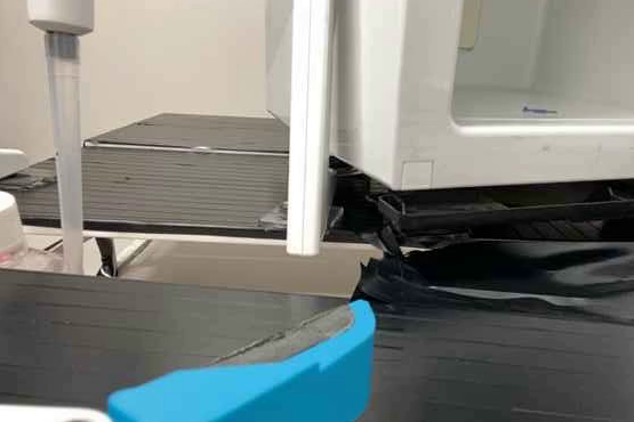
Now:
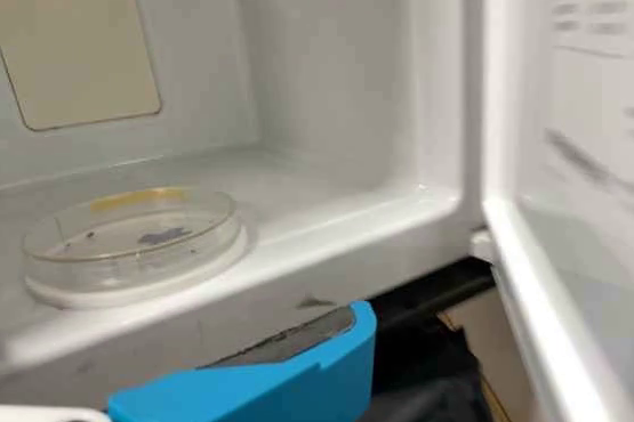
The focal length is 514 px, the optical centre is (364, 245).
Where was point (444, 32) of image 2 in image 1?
out of view
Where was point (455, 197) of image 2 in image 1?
out of view
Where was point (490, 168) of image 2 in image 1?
out of view
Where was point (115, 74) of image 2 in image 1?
hidden
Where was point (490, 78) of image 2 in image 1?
out of view
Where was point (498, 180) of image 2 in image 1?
out of view
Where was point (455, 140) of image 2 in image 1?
out of view
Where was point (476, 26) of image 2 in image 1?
out of view
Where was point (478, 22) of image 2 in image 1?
out of view
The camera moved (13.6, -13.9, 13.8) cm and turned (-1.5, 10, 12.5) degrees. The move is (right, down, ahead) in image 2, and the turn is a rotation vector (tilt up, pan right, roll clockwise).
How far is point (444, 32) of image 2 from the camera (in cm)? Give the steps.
Same point in image 1: out of view, so can't triangulate
Depth ≈ 24.7 cm
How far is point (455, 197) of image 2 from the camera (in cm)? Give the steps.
Same point in image 1: out of view, so can't triangulate
Depth ≈ 26.8 cm
